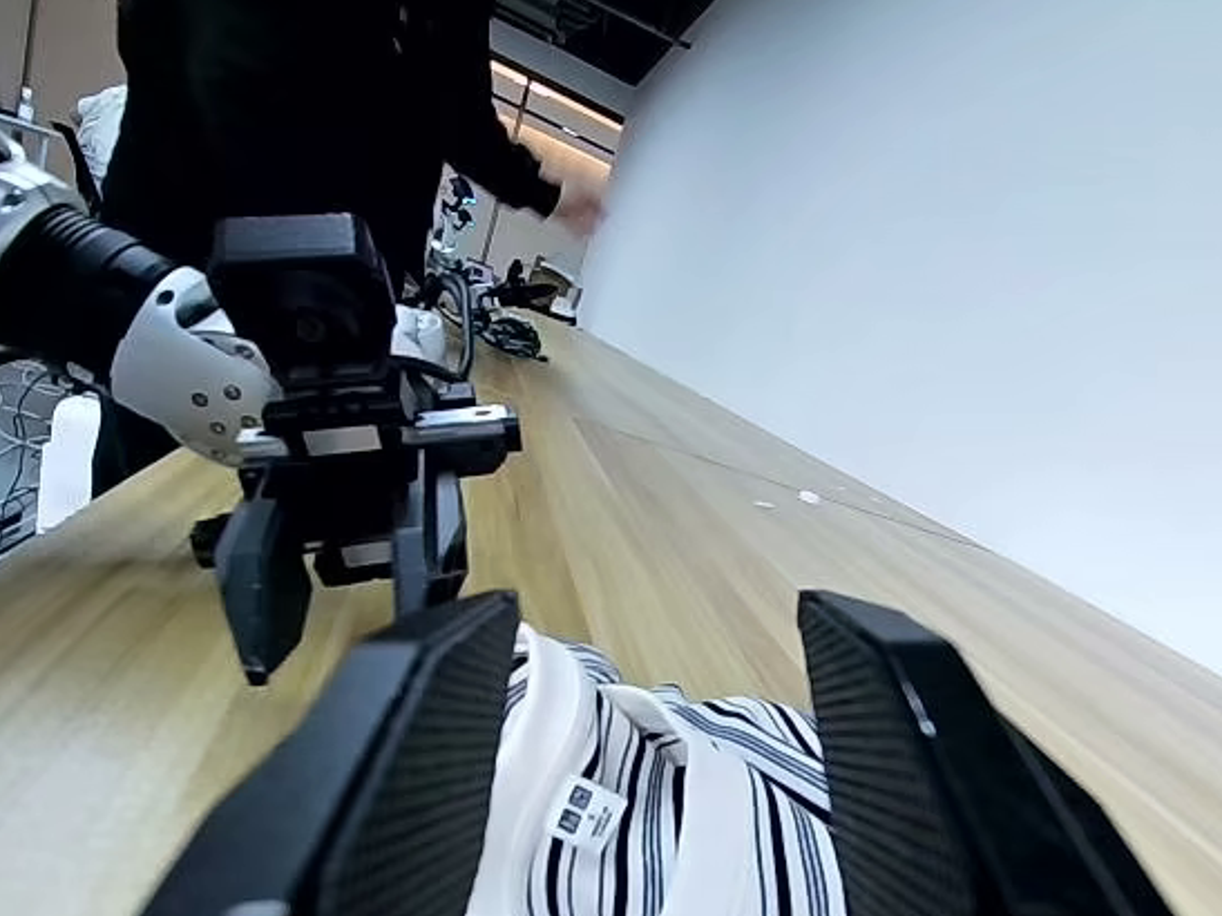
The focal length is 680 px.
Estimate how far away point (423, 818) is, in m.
0.072
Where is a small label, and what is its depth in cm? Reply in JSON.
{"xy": [586, 812], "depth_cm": 19.3}
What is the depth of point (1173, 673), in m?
0.630
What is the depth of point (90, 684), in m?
0.230
